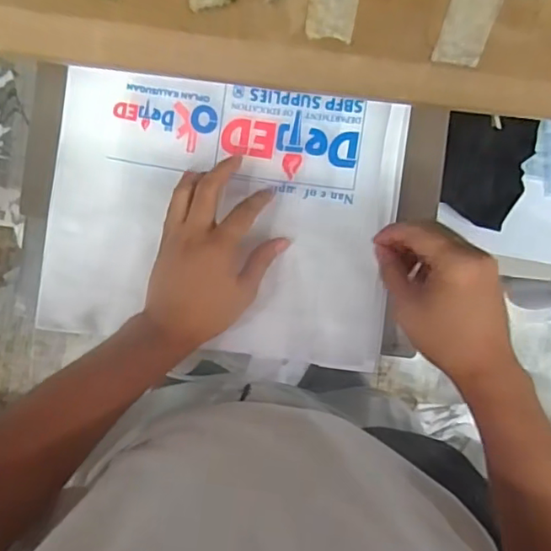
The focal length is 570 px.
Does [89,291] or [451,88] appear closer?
[451,88]

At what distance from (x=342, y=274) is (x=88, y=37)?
1.211 feet

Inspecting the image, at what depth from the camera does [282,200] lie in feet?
1.670

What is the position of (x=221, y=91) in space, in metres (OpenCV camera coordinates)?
(-0.049, -0.164, 0.510)

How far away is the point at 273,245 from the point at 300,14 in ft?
1.185

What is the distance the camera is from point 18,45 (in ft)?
0.496

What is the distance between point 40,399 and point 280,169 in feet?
0.899

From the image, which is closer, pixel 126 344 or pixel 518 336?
pixel 126 344

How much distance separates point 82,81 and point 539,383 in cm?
127.0

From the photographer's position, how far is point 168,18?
0.141 m

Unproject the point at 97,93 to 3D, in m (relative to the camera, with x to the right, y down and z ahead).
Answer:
(-0.156, -0.159, 0.500)

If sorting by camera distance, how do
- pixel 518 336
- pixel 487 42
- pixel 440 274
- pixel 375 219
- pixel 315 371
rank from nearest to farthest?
pixel 487 42
pixel 440 274
pixel 375 219
pixel 315 371
pixel 518 336

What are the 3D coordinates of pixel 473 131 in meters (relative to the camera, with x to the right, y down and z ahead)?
(0.201, -0.147, 0.582)

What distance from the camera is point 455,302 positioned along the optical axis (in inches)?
15.58

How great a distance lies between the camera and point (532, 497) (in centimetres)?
36.5

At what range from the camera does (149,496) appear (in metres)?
0.320

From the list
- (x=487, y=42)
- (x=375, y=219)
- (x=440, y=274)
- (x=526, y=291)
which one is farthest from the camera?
(x=526, y=291)

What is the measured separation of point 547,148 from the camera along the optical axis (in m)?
0.642

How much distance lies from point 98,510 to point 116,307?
0.218 m

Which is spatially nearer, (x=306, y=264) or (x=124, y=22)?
(x=124, y=22)

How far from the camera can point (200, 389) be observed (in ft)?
1.847

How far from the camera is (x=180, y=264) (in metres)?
0.454

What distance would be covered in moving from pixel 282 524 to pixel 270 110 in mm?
353
